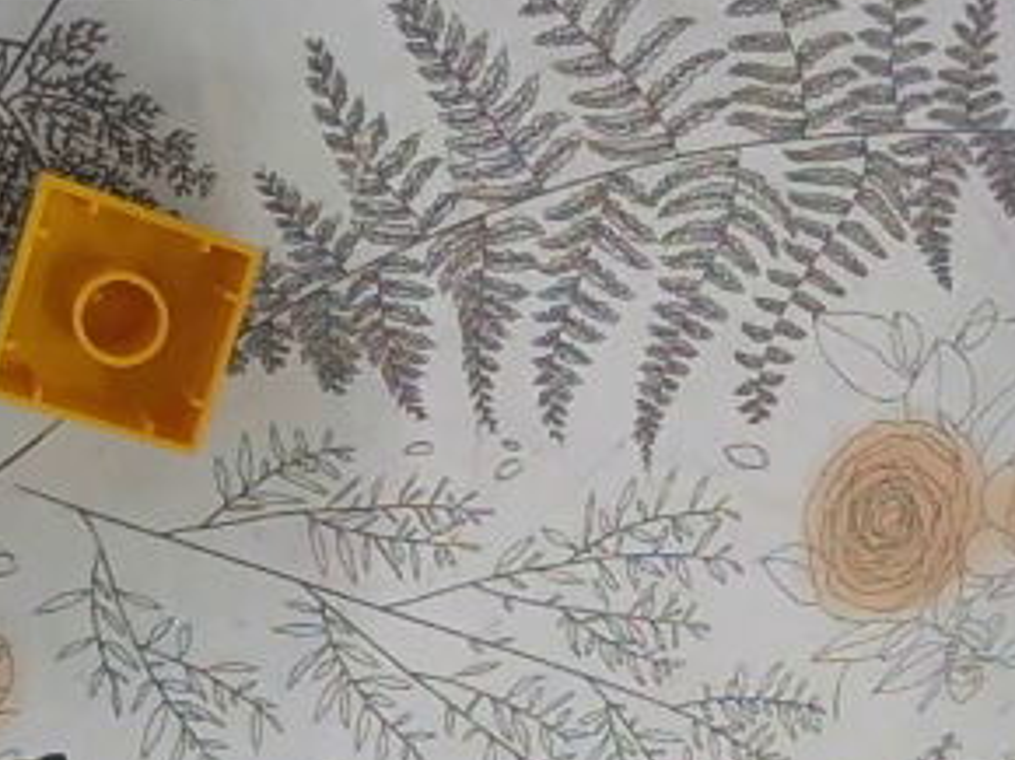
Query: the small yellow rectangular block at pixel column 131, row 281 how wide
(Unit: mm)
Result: 31
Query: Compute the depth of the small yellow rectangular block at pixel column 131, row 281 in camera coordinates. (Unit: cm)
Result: 21.3
